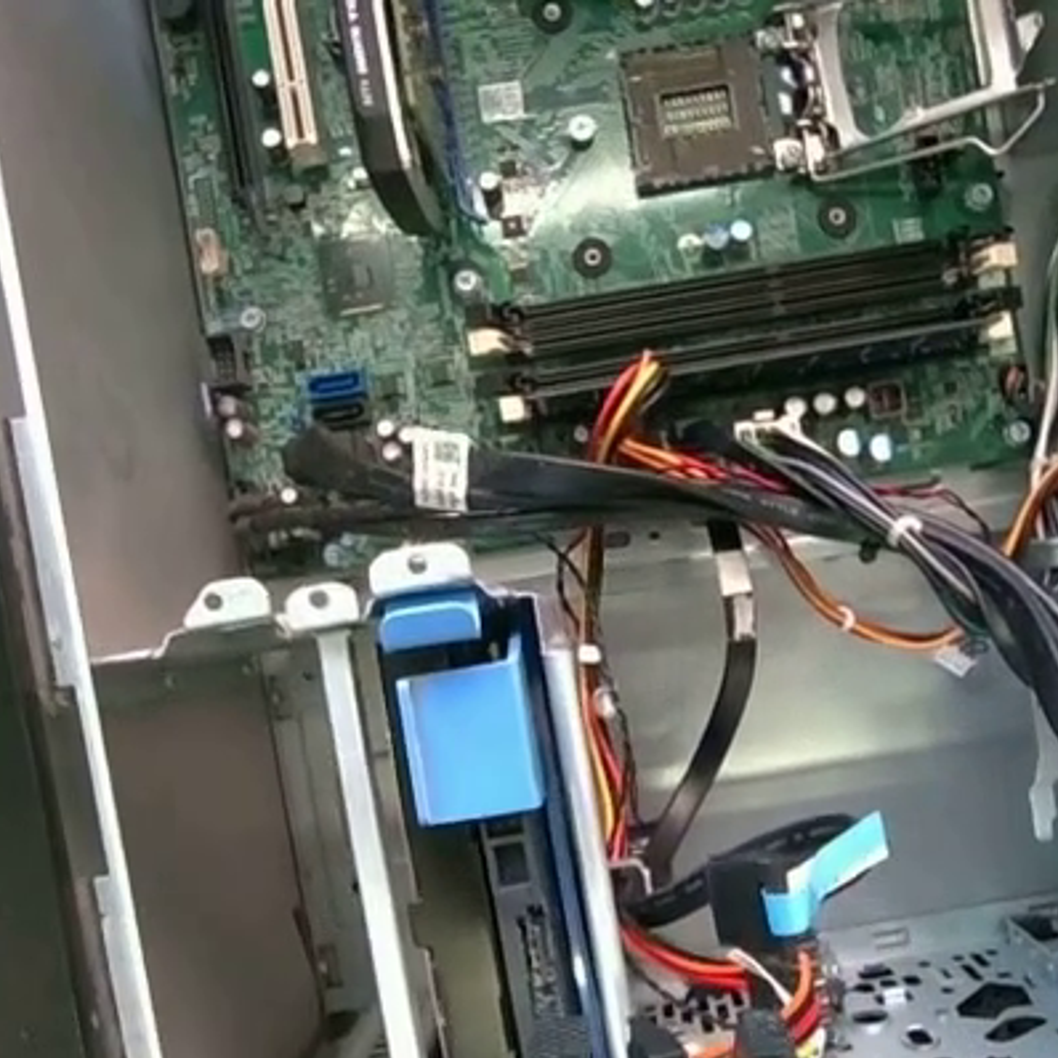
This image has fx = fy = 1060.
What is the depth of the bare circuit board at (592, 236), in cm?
31.8
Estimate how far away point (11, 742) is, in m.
0.166
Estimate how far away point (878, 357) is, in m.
0.311
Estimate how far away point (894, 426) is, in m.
0.319
